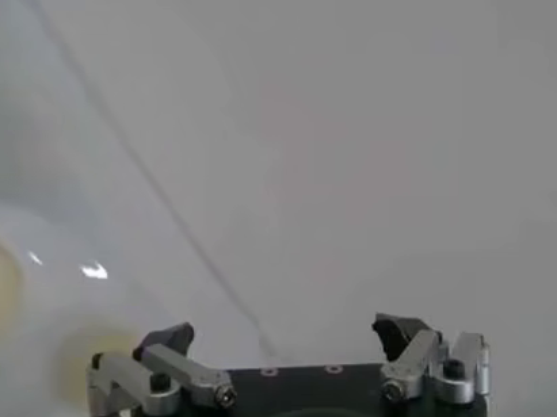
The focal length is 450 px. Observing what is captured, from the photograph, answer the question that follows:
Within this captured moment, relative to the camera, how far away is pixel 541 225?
0.566 metres

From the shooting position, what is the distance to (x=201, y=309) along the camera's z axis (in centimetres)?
57.7

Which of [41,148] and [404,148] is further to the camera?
[404,148]

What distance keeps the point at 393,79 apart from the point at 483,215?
208 millimetres

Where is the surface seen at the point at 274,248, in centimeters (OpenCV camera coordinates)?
(-0.7, 5.8, 64.5)

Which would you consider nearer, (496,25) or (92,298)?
(92,298)

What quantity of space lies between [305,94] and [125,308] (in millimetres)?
343

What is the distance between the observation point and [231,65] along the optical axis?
59.6 centimetres

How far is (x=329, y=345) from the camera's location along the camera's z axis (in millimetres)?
662

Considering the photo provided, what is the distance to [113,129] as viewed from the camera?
0.653m

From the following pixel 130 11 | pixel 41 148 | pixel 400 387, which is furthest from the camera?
pixel 130 11

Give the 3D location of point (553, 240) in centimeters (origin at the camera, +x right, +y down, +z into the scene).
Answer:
(34.5, 4.0, 56.7)

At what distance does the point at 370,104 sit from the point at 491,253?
0.817ft

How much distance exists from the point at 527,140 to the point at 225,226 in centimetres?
40.6

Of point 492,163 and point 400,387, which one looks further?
point 492,163

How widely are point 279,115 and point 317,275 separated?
0.230m

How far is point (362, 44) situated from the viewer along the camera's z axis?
558 mm

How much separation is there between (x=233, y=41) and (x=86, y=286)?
0.360 meters

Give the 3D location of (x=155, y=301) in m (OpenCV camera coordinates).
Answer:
(-0.142, 0.107, 0.503)

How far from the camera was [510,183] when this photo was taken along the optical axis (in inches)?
22.13

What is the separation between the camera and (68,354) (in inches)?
14.03

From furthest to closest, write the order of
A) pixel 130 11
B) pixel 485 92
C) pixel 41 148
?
1. pixel 130 11
2. pixel 485 92
3. pixel 41 148

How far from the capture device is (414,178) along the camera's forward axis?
0.583 meters
